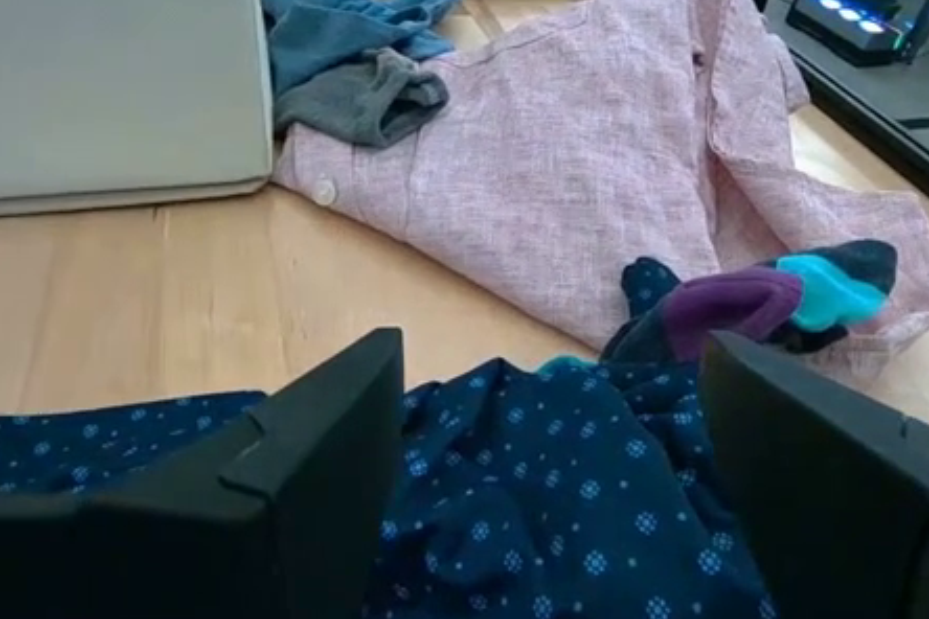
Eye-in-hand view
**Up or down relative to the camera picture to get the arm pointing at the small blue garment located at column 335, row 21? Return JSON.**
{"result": "up"}

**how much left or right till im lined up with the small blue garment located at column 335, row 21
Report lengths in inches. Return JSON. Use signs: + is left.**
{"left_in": 4}

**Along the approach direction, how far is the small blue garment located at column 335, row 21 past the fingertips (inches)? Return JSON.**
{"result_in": 13}

